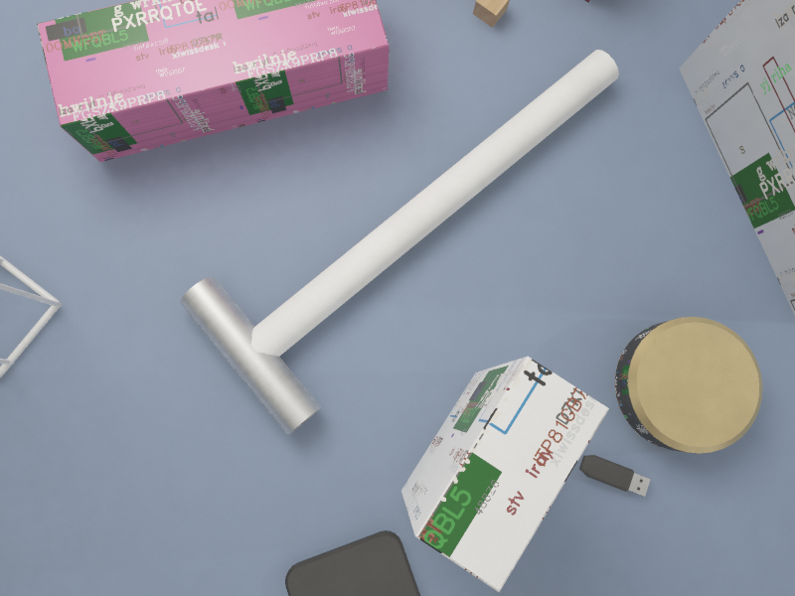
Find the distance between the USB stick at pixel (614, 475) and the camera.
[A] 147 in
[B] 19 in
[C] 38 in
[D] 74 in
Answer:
B
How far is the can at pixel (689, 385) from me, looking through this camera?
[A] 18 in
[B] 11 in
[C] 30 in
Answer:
A
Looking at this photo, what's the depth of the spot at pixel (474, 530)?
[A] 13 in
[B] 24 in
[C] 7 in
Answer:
A
